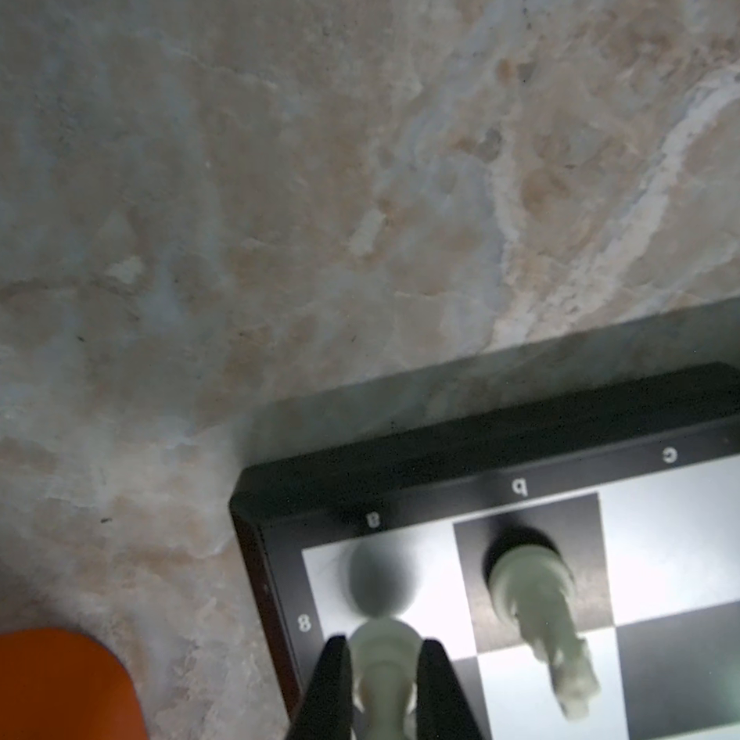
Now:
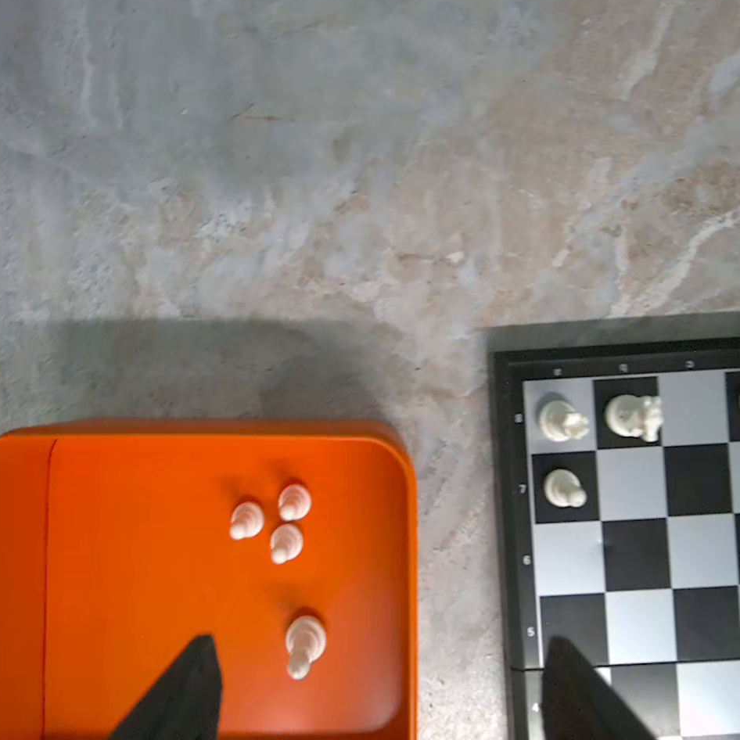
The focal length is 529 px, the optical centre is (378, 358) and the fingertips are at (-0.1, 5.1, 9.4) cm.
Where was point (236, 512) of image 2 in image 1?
out of view
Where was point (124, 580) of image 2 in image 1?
out of view
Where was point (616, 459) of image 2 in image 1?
[517, 667]
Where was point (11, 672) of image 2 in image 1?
out of view
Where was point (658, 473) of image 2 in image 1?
[608, 679]
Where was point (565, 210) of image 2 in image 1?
[361, 111]
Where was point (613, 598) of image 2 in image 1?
out of view
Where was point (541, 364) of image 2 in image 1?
[338, 507]
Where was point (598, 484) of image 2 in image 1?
[487, 715]
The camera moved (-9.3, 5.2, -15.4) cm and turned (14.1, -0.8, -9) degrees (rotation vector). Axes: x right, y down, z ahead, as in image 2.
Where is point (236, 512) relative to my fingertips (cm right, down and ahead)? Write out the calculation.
Match in image 1: out of view, so can't triangulate
Depth ≈ 26.3 cm
Right of the camera ≈ -7.1 cm
Down from the camera ≈ 7.1 cm
Offset = (right, down, depth) − fingertips = (-7.1, 7.1, 26.3) − (-0.1, 5.1, 9.4) = (-7.0, 2.0, 16.9) cm
Is that point where the fingertips would close? no
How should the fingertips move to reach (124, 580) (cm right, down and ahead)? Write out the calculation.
Match in image 1: out of view, so can't triangulate
Depth ≈ 26.8 cm
Right of the camera ≈ -12.9 cm
Down from the camera ≈ 10.5 cm
Offset = (right, down, depth) − fingertips = (-12.9, 10.5, 26.8) − (-0.1, 5.1, 9.4) = (-12.8, 5.4, 17.4) cm
Is that point where the fingertips would close? no
